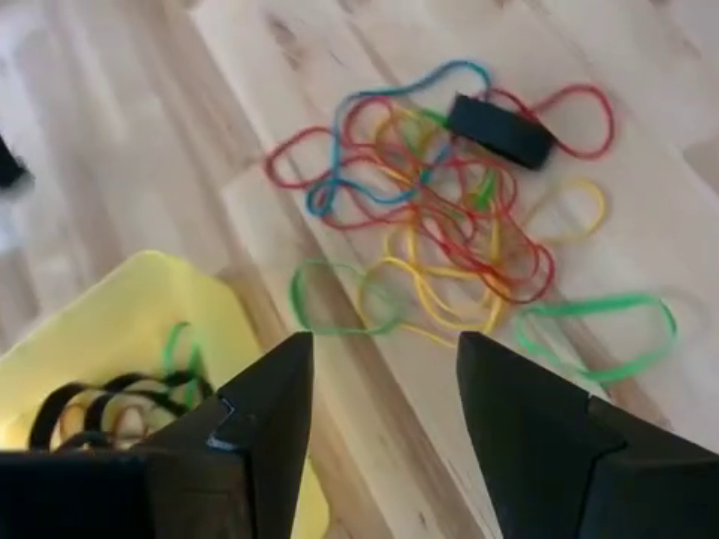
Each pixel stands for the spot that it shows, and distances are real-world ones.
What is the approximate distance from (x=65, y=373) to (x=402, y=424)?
0.249m

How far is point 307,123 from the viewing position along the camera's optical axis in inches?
12.36

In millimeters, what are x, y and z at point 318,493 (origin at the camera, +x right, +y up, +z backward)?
(-23, -126, -271)

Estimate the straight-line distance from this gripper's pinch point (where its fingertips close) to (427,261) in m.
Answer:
0.168

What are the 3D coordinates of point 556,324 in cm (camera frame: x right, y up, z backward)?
(9.9, -2.7, -24.5)

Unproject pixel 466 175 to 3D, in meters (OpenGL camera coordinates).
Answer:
(0.059, 0.052, -0.272)

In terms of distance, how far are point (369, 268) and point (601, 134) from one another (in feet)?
0.465

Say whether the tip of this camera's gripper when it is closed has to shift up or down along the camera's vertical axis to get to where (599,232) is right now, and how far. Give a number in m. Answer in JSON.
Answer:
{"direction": "up", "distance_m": 0.038}

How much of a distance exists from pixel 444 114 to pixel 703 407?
0.643ft

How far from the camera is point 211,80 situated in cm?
34.8

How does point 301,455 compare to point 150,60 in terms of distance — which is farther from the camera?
point 150,60

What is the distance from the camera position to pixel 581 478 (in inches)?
2.40

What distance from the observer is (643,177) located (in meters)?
0.241

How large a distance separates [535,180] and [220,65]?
0.235m

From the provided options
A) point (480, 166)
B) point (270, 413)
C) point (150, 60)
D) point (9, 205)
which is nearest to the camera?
point (270, 413)

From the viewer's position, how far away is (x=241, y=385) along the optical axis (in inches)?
3.03

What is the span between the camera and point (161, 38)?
372 millimetres

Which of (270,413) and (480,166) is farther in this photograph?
(480,166)

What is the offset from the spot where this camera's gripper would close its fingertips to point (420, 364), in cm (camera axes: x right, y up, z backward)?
(2.5, -3.2, -15.6)

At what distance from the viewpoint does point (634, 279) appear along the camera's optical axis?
23.6cm

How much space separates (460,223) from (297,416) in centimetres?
20.3

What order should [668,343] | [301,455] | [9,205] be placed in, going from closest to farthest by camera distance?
[301,455] → [668,343] → [9,205]

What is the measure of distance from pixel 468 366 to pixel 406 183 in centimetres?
19.9

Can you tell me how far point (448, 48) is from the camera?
28.8 centimetres

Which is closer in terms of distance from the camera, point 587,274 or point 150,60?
point 587,274

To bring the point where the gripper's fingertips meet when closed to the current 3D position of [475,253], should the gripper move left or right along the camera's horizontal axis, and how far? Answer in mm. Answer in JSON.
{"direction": "right", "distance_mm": 54}

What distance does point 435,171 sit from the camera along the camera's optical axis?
0.915 feet
